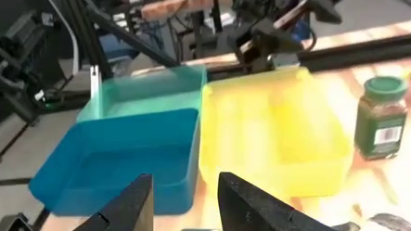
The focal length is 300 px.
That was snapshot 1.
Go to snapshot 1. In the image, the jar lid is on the right.
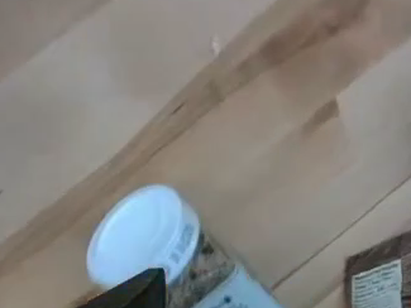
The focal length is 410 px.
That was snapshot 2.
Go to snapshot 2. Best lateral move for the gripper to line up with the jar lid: left.
